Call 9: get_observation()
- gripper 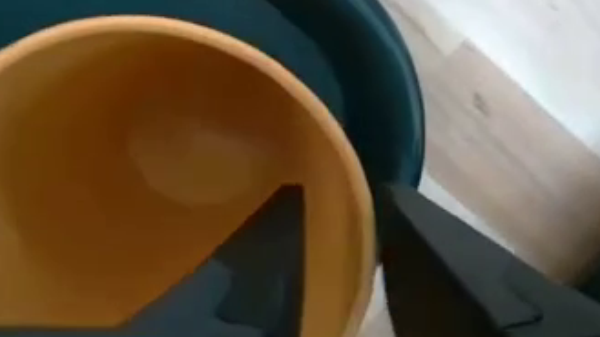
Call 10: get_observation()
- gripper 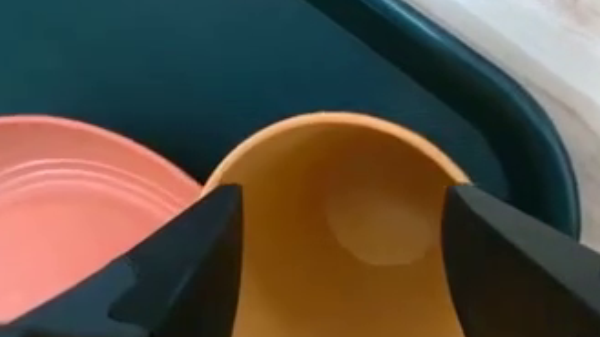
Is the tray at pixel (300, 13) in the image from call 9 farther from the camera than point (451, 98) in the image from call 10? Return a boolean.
false
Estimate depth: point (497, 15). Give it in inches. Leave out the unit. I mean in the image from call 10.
9.0
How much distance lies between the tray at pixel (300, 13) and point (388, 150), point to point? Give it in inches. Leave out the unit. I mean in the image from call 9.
2.1
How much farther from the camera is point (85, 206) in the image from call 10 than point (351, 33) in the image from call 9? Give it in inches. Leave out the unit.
3.6
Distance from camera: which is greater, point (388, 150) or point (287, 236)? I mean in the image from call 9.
point (388, 150)
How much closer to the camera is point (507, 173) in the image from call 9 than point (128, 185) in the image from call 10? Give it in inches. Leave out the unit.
1.9
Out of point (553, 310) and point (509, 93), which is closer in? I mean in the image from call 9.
point (553, 310)
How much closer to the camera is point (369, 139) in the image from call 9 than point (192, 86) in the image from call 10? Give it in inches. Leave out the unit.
2.8
